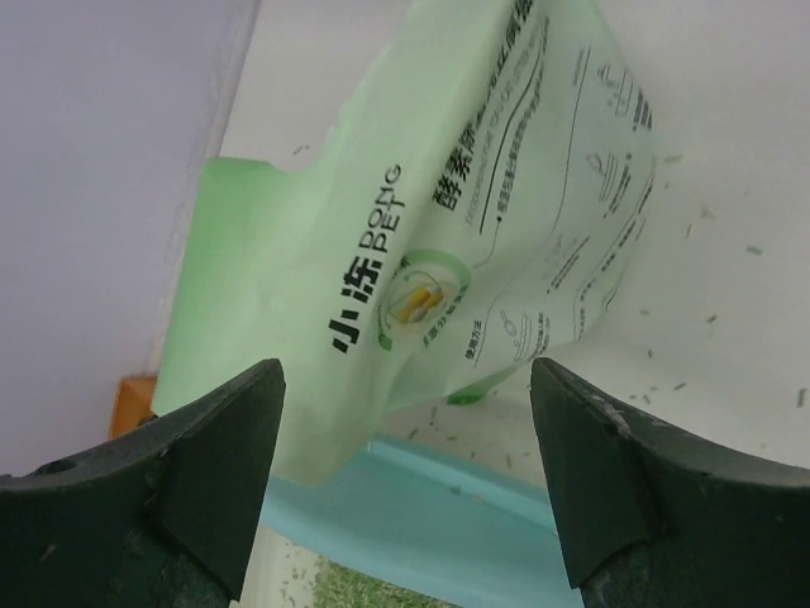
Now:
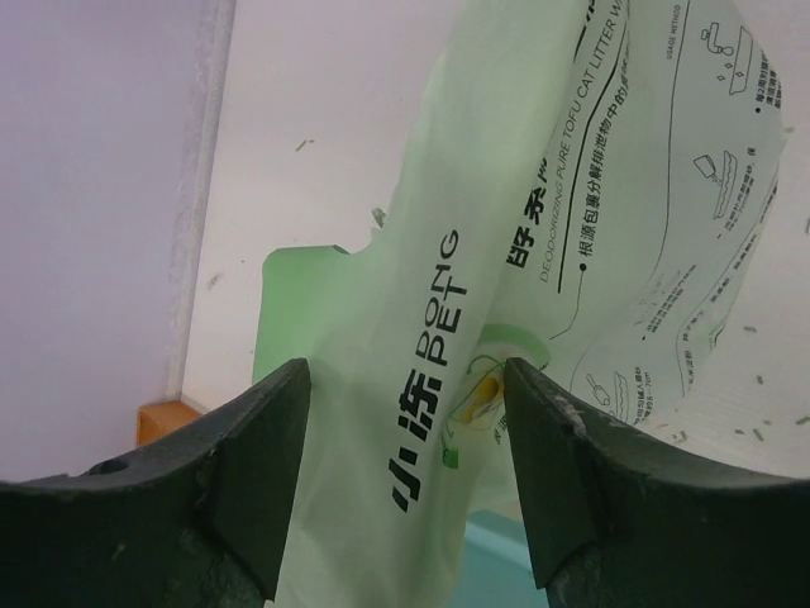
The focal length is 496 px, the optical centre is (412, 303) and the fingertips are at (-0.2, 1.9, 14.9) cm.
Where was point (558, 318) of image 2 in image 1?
[479, 252]
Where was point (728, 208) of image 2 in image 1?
[610, 195]
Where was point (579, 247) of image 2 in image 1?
[497, 205]
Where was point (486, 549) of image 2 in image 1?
[404, 466]
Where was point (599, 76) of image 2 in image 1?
[517, 88]
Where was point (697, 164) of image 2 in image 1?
[589, 159]
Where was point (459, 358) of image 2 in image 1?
[396, 252]
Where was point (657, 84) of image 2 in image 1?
[564, 102]
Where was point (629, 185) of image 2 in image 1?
[535, 166]
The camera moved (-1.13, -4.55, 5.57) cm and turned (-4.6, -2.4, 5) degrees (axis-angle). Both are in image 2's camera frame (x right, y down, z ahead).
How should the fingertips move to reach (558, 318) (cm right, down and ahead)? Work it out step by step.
Match in image 1: (479, 252)
Lens distortion: small
Without the rotation = (479, 252) rotated by (4.6, 2.4, -5) degrees = (495, 204)
Shift in y = 204 − 318 = -114 px
Pixels from centre = 204 − 303 = -99 px
Depth = (focal length × move down − pixels from centre × move ahead) ÷ shift = (496 × (-4.55) − (-99) × 5.57) ÷ (-114) = (-2256.8 − (-551.43)) ÷ (-114) = -1705.37 ÷ (-114) = 15.0 cm
Right of the camera = (x − centre x) × depth ÷ focal length = (558 − 412) × 15.0 ÷ 496 = 4.4 cm
Down from the camera = (y − centre y) × depth ÷ focal length = (318 − 303) × 15.0 ÷ 496 = 0.5 cm
From the fingertips = (right, down, depth) − fingertips = (4.4, 0.5, 15.0) − (-0.2, 1.9, 14.9) = (4.6, -1.4, 0.1) cm
If I closed now, would that point be between the fingertips? maybe
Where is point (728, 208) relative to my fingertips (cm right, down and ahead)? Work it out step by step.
Match in image 1: (610, 195)
Lens distortion: small
Without the rotation = (610, 195) rotated by (4.6, 2.4, -5) degrees = (627, 132)
Shift in x = 627 − 728 = -101 px
Pixels from centre = 627 − 412 = 215 px
Depth = (focal length × move right − pixels from centre × move ahead) ÷ shift = (496 × (-1.13) − 215 × 5.57) ÷ (-101) = (-560.48 − 1197.55) ÷ (-101) = -1758.03 ÷ (-101) = 17.4 cm
Right of the camera = (x − centre x) × depth ÷ focal length = (728 − 412) × 17.4 ÷ 496 = 11.1 cm
Down from the camera = (y − centre y) × depth ÷ focal length = (208 − 303) × 17.4 ÷ 496 = -3.3 cm
From the fingertips = (right, down, depth) − fingertips = (11.1, -3.3, 17.4) − (-0.2, 1.9, 14.9) = (11.3, -5.2, 2.5) cm
If I closed now, would that point be between the fingertips? no
